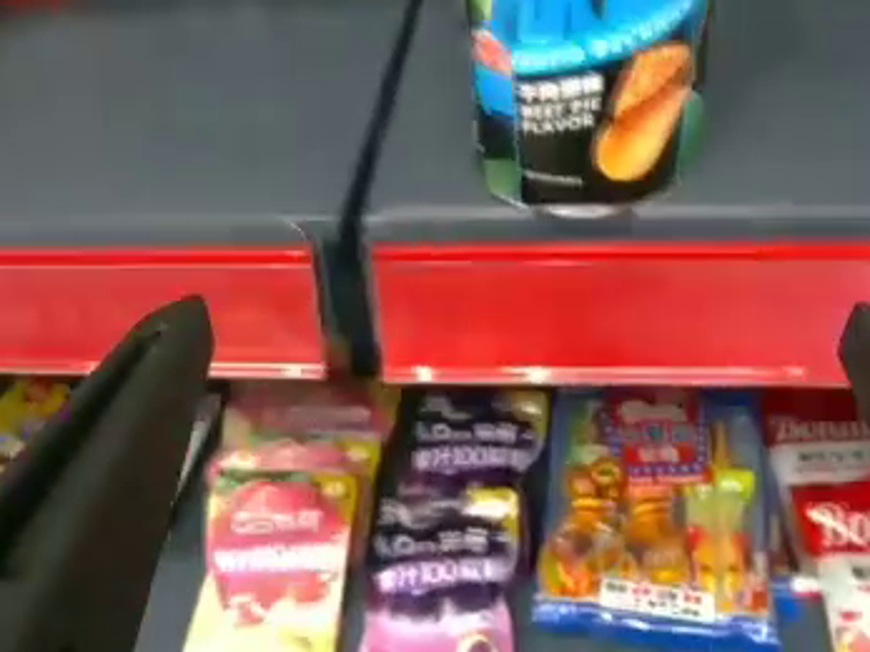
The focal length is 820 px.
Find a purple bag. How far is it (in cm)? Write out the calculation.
Pixel: (447, 537)
Edges: (375, 538), (517, 554)
Size in the image = sqrt((517 - 375)^2 + (554 - 538)^2) = 143 px
Physical size ≈ 10.4 cm
Depth = focal length * physical size / size in the image = 820 * 10.4 / 143 = 59.6 cm
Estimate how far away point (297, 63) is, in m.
0.290
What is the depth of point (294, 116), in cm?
26.8
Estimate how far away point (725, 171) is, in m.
0.225
